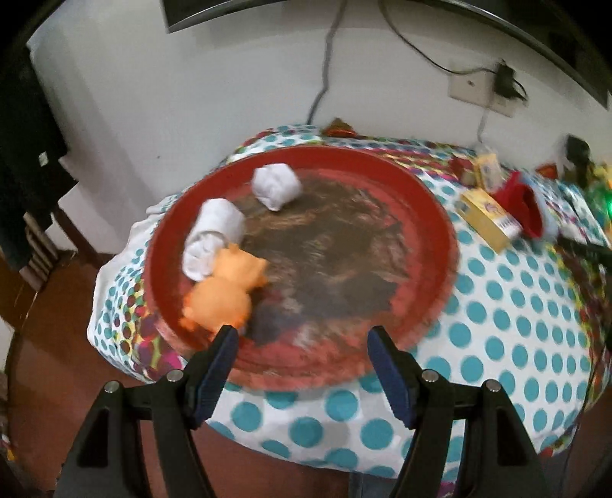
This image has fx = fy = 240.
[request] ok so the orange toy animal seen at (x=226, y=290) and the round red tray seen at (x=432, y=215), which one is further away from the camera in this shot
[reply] round red tray
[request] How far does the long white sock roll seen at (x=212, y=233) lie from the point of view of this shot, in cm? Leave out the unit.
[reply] 20
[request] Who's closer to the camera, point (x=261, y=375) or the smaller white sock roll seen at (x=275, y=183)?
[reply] point (x=261, y=375)
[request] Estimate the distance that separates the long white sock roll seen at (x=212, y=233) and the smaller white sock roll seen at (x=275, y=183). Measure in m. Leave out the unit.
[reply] 0.10
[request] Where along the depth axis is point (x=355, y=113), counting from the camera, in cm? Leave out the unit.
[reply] 40
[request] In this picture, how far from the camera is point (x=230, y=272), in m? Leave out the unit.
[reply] 0.18
